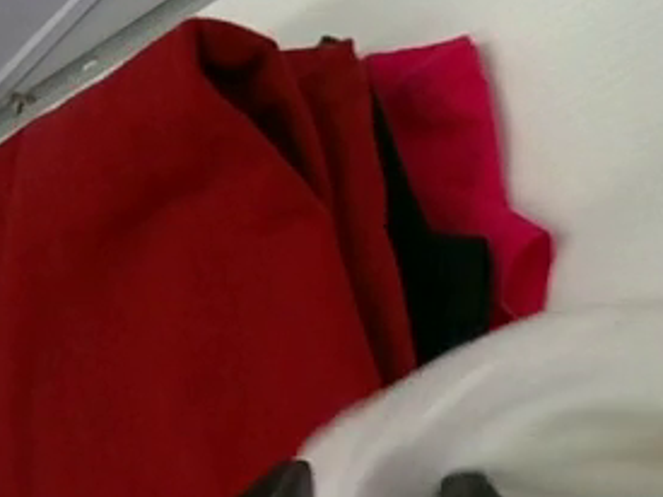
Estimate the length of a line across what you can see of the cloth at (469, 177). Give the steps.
Real size ≈ 2.9 cm
Edge pixels: (418, 197), (501, 165)
Size in the image = √((501 − 418)² + (197 − 165)²) = 89 px
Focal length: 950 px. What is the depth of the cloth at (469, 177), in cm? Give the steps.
Depth = focal length × real size ÷ size in the image = 950 × 2.9 ÷ 89 = 31.0 cm
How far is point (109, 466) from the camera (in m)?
0.29
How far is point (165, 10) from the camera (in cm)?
39.5
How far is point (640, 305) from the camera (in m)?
0.28
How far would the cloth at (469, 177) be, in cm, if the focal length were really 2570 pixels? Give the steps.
Depth = focal length × real size ÷ size in the image = 2570 × 2.9 ÷ 89 = 83.7 cm
